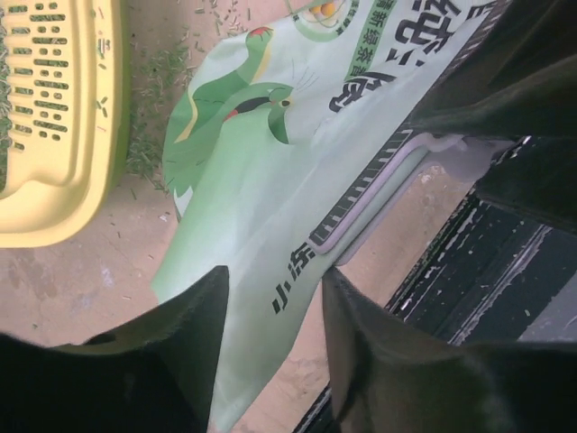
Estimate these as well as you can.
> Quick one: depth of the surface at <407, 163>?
Depth: 11.9 centimeters.
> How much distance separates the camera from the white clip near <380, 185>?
12.2 centimeters, roughly.
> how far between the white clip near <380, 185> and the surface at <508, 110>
Around 5.5 centimeters.
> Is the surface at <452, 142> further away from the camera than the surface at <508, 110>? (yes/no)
Yes.
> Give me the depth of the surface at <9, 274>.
Estimated at 34.8 centimeters.
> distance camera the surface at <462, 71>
Depth: 9.8 centimeters.
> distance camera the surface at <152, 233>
The depth is 33.2 centimeters.
